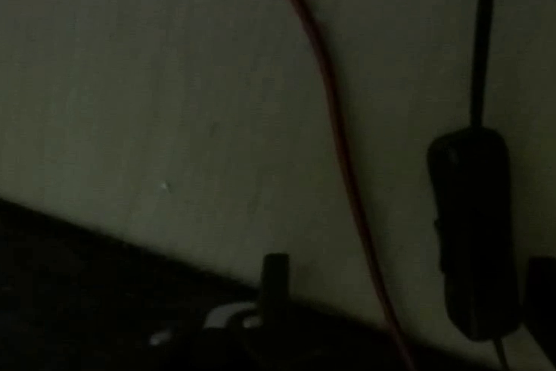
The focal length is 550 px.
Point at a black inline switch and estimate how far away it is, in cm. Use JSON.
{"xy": [467, 154], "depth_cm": 14.0}
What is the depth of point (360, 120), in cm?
15.0
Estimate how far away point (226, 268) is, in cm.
16.5
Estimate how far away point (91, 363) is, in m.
0.173
